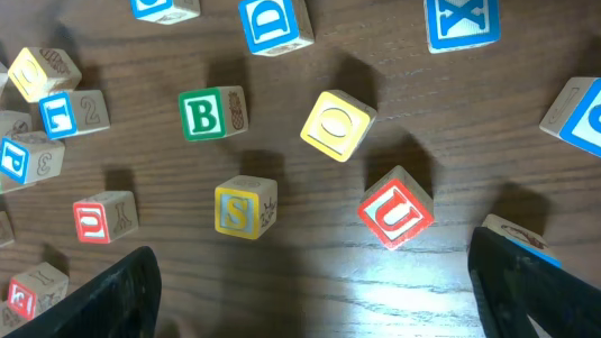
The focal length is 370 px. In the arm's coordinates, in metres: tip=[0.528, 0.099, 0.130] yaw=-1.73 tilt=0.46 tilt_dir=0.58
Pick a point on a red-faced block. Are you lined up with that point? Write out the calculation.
Red-faced block: pixel (397, 215)
Going straight down, the gripper lands at: (372, 171)
Offset right in the picture ≈ 0.018 m
Offset up in the picture ≈ -0.017 m
Picture right, in the arm's axes = (cos(yaw), sin(yaw)) = (cos(-1.73), sin(-1.73)) = (-0.159, -0.987)
Picture up, in the arm's axes = (-sin(yaw), cos(yaw)) = (0.987, -0.159)
Move = offset right × picture right + offset up × picture up = 0.018 × (-0.159, -0.987) + (-0.017) × (0.987, -0.159) = (-0.020, -0.015) m
Goal = tip + move = (0.528, 0.099) + (-0.020, -0.015) = (0.508, 0.084) m
Distance to move = √((-0.020)² + (-0.015)²) = 0.025 m
Lined up (within 0.02 m)? 0.025 ≥ 0.02, so no
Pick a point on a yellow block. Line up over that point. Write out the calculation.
Yellow block: pixel (236, 202)
Going straight down, the gripper lands at: (372, 171)
Offset right in the picture ≈ -0.077 m
Offset up in the picture ≈ -0.019 m
Picture right, in the arm's axes = (cos(yaw), sin(yaw)) = (cos(-1.73), sin(-1.73)) = (-0.159, -0.987)
Picture up, in the arm's axes = (-sin(yaw), cos(yaw)) = (0.987, -0.159)
Move = offset right × picture right + offset up × picture up = -0.077 × (-0.159, -0.987) + (-0.019) × (0.987, -0.159) = (-0.007, 0.079) m
Goal = tip + move = (0.528, 0.099) + (-0.007, 0.079) = (0.521, 0.178) m
Distance to move = √((-0.007)² + 0.079²) = 0.079 m
Lined up before moving (within 0.02 m)? 0.079 ≥ 0.02, so no
